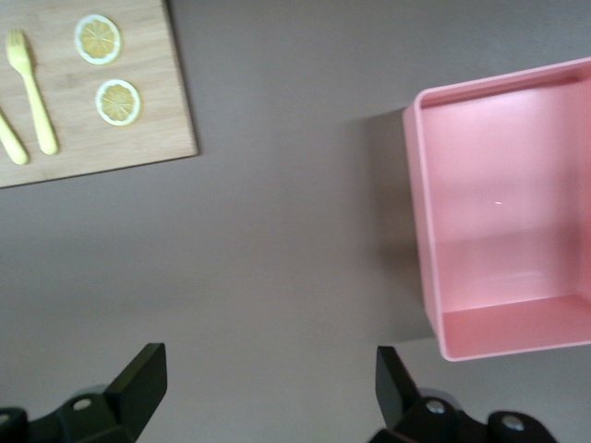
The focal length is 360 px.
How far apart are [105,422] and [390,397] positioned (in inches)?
3.54

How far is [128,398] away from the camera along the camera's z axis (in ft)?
0.381

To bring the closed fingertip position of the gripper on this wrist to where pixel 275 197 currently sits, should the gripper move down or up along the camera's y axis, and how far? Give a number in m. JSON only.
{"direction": "up", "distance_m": 0.096}

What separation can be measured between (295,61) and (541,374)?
58.2 cm

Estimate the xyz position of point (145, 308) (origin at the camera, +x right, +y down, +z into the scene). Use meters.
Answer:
(-0.235, 0.132, 0.548)

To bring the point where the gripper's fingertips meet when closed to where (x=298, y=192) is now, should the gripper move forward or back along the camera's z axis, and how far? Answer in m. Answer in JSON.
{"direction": "forward", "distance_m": 0.331}

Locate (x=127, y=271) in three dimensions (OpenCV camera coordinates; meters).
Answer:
(-0.256, 0.074, 0.535)

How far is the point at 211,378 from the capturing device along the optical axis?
571 mm

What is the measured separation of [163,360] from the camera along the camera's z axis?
0.151 m

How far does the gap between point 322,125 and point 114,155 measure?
0.287 m

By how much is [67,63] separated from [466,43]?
20.07 inches

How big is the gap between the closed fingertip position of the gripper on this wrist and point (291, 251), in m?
0.352

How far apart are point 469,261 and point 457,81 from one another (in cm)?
24.4

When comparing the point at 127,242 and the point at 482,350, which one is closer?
the point at 482,350

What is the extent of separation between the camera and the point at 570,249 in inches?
19.40

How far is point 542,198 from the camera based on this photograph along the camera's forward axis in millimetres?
479

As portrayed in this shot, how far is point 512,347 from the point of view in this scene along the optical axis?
1.399ft

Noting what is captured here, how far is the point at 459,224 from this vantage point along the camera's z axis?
0.493m

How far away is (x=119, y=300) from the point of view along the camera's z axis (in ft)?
1.794

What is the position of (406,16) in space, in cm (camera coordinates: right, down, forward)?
(13.5, -25.6, 43.8)

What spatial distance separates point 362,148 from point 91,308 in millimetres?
476

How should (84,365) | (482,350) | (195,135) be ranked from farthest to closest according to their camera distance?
1. (84,365)
2. (195,135)
3. (482,350)

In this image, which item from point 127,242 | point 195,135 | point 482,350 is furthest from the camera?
point 127,242

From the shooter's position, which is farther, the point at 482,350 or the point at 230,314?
the point at 230,314

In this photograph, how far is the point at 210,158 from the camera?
0.490m

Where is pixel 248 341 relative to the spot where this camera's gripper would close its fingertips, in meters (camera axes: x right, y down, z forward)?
(-0.065, 0.124, 0.388)
